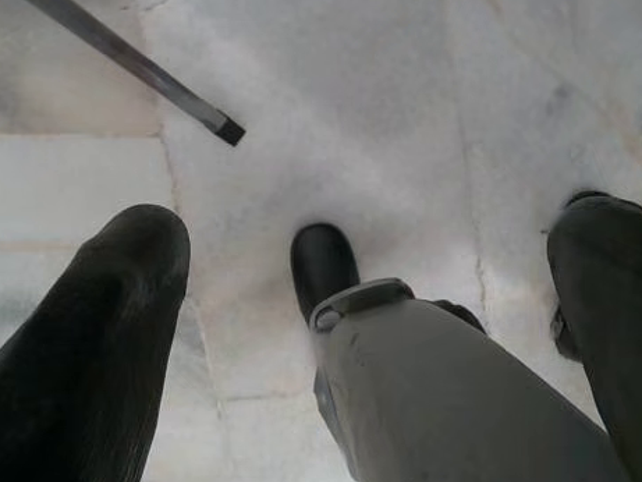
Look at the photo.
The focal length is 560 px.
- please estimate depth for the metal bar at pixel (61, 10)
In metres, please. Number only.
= 0.375
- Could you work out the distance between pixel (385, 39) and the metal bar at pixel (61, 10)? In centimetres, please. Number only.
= 31.6
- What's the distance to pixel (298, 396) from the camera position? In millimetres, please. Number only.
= 618
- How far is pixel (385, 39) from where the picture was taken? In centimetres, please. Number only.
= 56.9
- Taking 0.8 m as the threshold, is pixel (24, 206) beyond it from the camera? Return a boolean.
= False
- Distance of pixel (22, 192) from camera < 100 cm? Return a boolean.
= True
